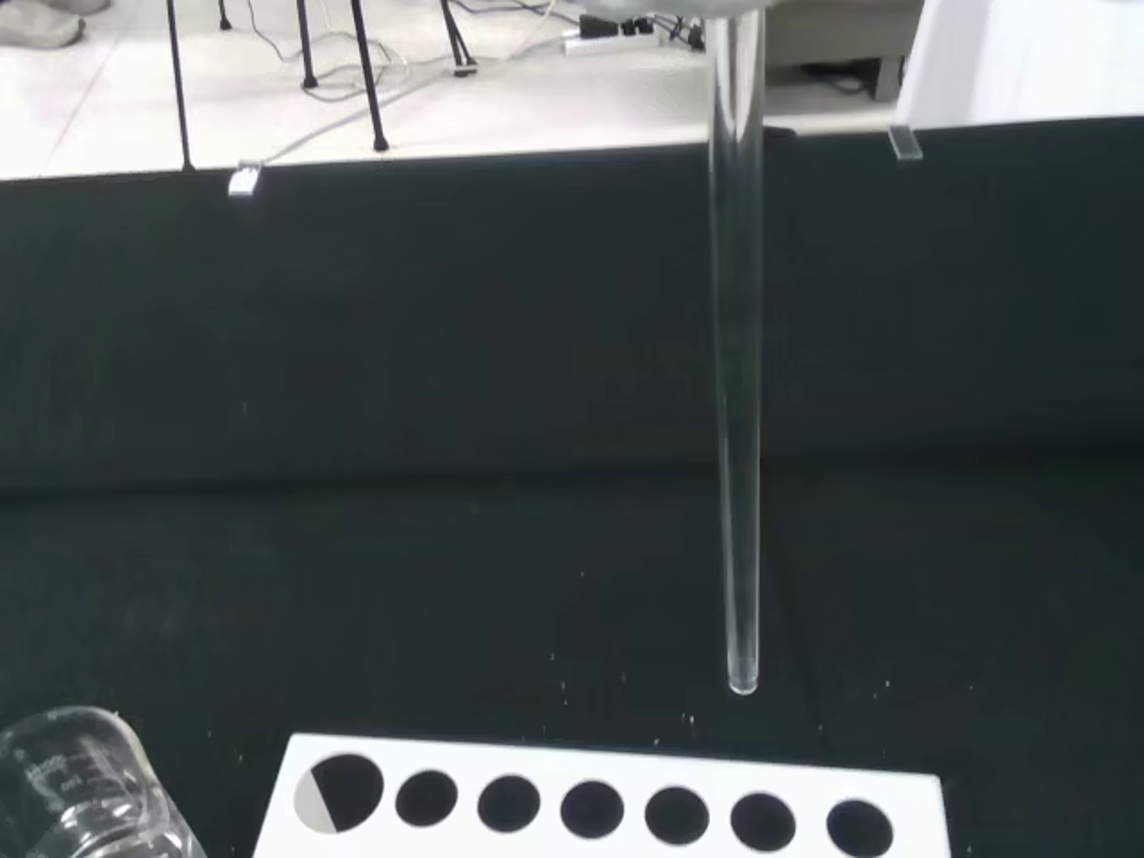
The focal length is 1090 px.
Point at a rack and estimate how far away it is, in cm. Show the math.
Location: (610, 805)
Edges: (272, 796), (941, 796)
Span in the image = 941 - 272 = 669 px
True span ≈ 23.0 cm
Distance from the camera = focal length × true span / span in the image = 1090 × 23.0 / 669 = 37.5 cm
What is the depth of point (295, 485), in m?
0.599
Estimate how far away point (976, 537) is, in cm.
56.1
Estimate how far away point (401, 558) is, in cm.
56.0
